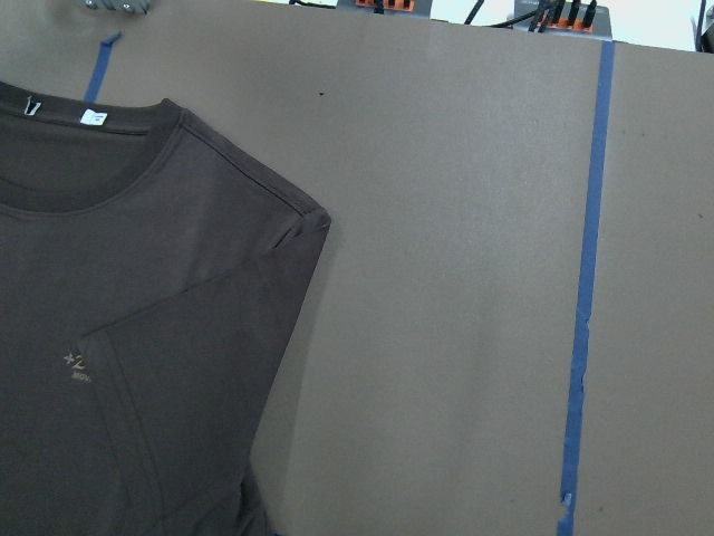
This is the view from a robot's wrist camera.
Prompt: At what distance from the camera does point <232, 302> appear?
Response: 371 millimeters

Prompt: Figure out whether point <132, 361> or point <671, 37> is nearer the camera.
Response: point <132, 361>

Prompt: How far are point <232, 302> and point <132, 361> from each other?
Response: 81 millimeters

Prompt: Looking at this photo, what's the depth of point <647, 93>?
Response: 394 millimeters

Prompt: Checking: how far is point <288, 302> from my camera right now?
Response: 368 millimeters

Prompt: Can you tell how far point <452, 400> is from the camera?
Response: 347 millimeters

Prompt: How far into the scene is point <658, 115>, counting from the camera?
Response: 389 millimeters

